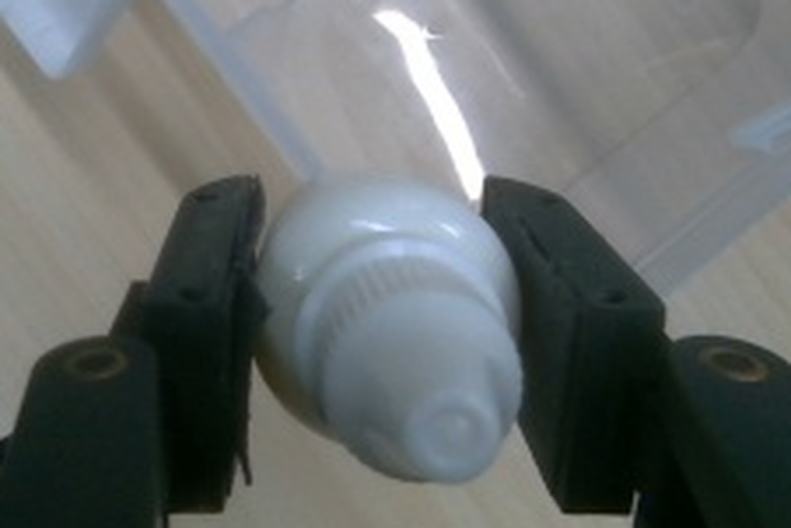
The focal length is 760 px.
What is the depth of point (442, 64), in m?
0.261
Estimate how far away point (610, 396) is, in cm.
7.5
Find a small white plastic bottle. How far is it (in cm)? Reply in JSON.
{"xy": [390, 323], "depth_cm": 7.2}
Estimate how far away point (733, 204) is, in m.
0.266
